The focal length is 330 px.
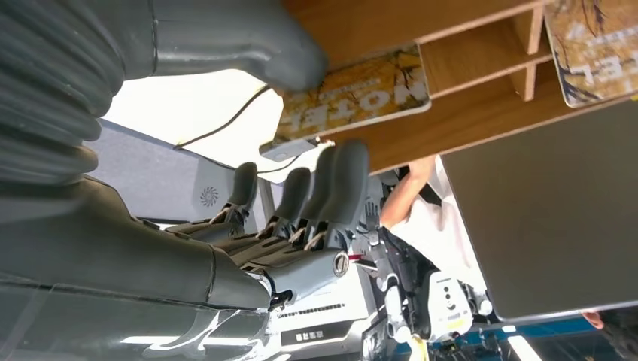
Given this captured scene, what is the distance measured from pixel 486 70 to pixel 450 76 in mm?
14

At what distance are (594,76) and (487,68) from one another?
0.121 ft

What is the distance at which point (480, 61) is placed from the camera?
0.14 meters

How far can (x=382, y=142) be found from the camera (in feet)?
0.57

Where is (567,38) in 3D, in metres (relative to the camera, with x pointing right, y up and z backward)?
(0.096, 0.056, -0.124)

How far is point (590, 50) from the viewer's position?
0.12 meters

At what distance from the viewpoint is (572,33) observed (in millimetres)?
123

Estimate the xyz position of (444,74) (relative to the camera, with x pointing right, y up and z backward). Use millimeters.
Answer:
(56, 49, -144)

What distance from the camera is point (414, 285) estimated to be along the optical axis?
1.91 meters

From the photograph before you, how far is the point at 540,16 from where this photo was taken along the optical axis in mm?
117

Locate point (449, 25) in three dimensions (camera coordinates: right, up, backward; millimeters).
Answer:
(51, 61, -123)

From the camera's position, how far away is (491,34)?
0.14 metres

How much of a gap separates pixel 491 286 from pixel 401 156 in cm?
11.6

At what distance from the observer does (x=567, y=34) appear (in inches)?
4.87

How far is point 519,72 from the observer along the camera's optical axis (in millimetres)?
144
